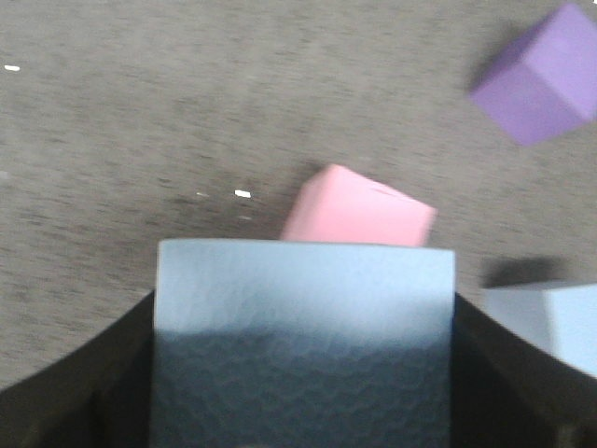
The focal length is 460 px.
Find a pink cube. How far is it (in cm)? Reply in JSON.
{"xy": [340, 207], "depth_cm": 24.1}
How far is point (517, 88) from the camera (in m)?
0.30
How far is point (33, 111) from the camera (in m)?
0.27
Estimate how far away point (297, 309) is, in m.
0.09
